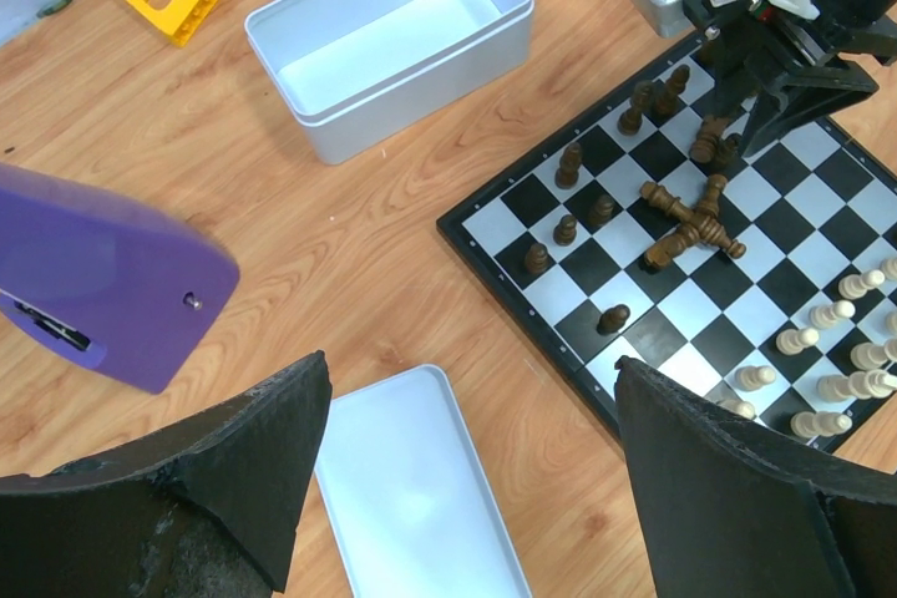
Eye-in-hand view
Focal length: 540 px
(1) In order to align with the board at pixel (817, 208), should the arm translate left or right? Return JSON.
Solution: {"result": "right"}
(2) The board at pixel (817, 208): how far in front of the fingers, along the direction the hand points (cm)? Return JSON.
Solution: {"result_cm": 21.1}
